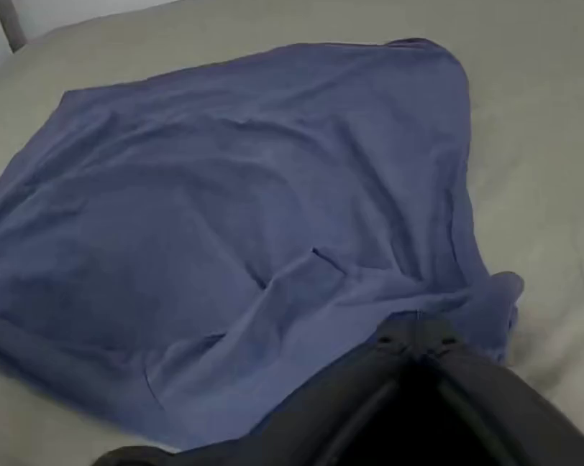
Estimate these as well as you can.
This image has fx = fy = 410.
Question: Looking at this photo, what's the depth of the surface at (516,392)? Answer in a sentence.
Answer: The surface at (516,392) sits 7.0cm from the camera.

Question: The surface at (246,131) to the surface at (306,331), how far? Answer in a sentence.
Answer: The distance of the surface at (246,131) from the surface at (306,331) is about 21.9cm.

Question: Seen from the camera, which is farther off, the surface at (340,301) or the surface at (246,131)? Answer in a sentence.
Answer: Comparing the surface at (246,131) and the surface at (340,301), the more distant object is the surface at (246,131).

